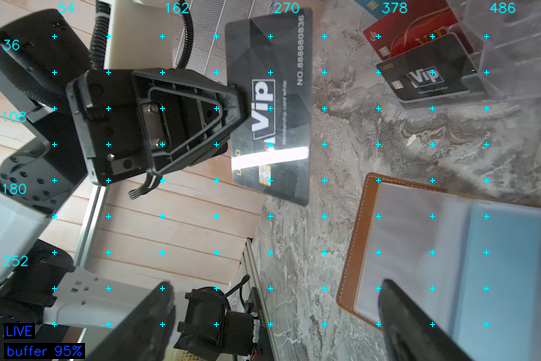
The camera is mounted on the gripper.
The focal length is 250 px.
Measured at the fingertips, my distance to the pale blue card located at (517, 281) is 136 millimeters.
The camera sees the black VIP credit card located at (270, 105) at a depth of 126 millimeters.
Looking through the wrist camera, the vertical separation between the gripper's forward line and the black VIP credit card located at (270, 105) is 50 millimeters up.
